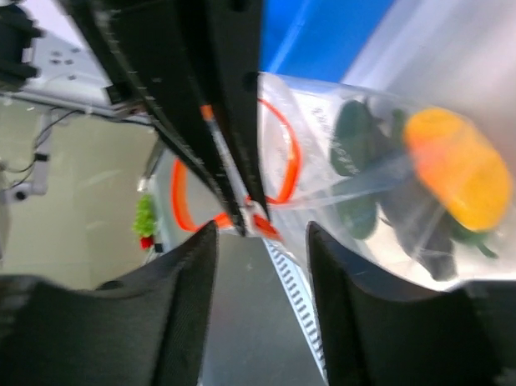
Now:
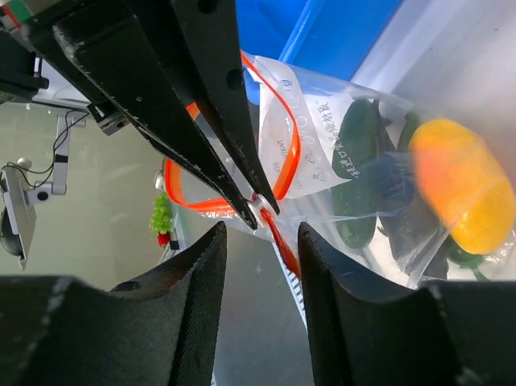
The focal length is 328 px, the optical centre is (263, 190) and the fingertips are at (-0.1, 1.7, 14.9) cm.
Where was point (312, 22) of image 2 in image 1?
[305, 23]
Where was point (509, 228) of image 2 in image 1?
[510, 203]
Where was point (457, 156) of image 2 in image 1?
[451, 139]
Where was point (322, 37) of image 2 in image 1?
[318, 34]
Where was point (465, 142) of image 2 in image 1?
[457, 126]
